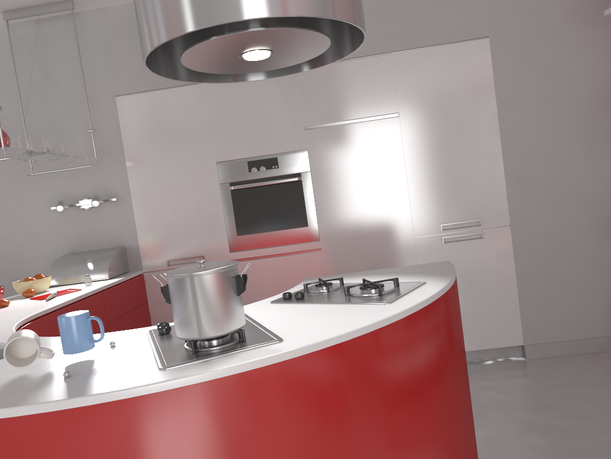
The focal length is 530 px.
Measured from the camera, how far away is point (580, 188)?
10.8 feet

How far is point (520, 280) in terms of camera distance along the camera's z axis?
11.0 ft

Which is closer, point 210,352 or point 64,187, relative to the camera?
point 210,352

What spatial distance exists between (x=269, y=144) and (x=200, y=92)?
556 millimetres

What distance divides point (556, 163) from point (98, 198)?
2.94 m

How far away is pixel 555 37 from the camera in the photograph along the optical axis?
3.22 m

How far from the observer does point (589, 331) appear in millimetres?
3340

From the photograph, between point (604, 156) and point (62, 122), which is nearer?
point (604, 156)

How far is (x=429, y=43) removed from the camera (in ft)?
10.8

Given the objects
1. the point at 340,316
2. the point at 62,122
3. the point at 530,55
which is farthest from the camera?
the point at 62,122

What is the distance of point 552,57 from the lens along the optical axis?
3.23 metres

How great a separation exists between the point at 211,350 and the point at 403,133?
93.9 inches

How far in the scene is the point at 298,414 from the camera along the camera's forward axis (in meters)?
1.23

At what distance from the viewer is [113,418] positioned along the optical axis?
43.5 inches

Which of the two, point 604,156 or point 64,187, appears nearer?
point 604,156

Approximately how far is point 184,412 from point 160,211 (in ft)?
8.23

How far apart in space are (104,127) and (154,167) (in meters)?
0.42

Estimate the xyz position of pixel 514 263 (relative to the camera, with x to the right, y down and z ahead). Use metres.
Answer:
(1.32, 0.22, 3.34)

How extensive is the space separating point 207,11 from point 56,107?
8.76ft

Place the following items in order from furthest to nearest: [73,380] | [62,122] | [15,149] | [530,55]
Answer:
[62,122] → [530,55] → [15,149] → [73,380]

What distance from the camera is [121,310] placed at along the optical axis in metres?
3.14

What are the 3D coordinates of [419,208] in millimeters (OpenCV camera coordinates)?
(726, -135, 3361)

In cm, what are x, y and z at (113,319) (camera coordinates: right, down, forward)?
(-110, 51, 302)
